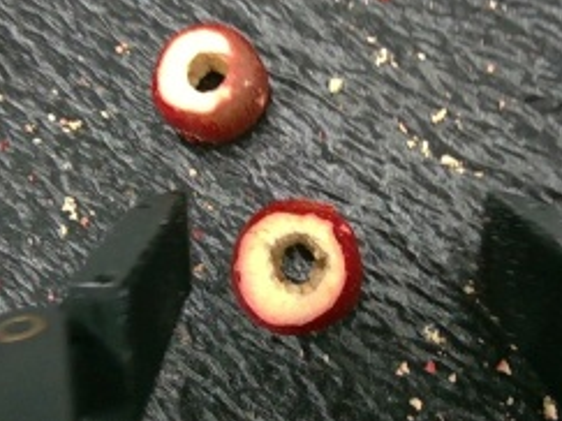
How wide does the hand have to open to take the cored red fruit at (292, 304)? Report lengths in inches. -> Roughly 1.1 in.
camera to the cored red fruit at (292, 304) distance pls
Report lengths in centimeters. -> Roughly 11.0 cm.
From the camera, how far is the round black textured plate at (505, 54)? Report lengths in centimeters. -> I'd say 12.6 cm.
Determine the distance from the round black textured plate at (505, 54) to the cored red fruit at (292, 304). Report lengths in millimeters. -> My estimate is 81 mm.
